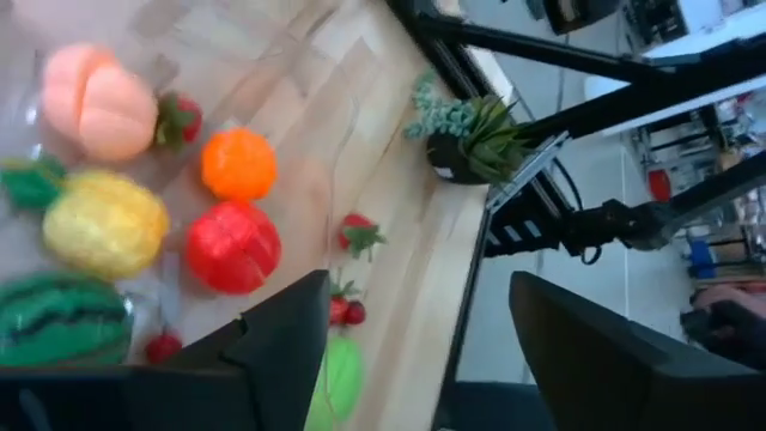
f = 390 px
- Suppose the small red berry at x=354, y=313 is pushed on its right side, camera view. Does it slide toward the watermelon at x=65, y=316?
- Yes
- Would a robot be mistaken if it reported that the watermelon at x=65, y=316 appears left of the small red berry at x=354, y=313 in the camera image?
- No
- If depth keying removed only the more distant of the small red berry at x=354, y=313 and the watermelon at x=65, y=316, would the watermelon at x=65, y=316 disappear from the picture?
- No
